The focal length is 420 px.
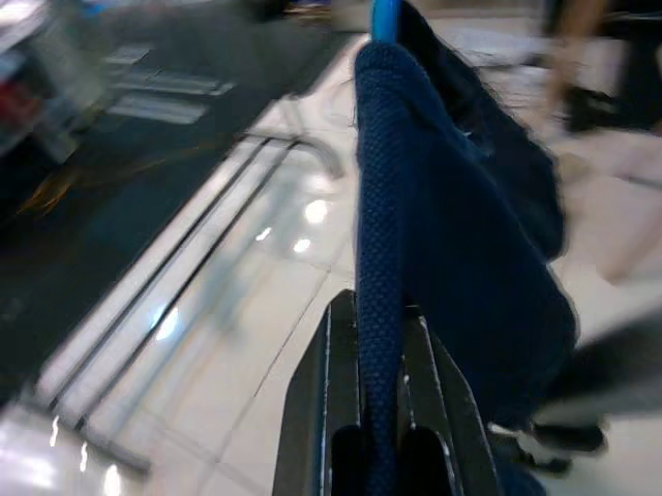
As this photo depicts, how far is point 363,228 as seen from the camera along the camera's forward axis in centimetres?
7.8

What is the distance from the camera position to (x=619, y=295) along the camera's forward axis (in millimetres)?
916

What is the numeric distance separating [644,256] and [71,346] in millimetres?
1423

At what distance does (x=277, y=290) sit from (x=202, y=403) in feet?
1.03

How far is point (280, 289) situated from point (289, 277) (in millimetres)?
41

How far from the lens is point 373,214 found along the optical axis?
77 millimetres

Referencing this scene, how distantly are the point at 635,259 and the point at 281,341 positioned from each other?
0.79 meters

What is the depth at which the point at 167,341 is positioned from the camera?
3.419 feet

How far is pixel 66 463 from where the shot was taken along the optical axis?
90.6 centimetres

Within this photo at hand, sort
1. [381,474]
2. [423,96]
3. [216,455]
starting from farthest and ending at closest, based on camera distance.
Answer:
1. [216,455]
2. [423,96]
3. [381,474]

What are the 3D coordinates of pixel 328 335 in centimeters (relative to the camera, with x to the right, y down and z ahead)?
(-0.1, 1.6, 7.7)

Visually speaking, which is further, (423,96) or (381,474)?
(423,96)

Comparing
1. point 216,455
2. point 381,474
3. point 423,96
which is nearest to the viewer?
point 381,474

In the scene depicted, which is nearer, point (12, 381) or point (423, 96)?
point (423, 96)

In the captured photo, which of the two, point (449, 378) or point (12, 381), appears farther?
point (12, 381)

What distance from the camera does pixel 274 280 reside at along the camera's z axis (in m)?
1.09

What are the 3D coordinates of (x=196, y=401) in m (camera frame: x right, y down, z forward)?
(-0.306, 0.346, 0.929)

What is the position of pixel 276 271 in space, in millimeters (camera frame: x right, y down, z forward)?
(-152, 67, 1114)

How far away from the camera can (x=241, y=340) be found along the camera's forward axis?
100.2cm

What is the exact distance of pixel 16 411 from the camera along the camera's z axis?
1.01 metres

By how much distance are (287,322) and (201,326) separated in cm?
22.4

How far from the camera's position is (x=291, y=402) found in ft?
0.23

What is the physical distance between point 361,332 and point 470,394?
20mm
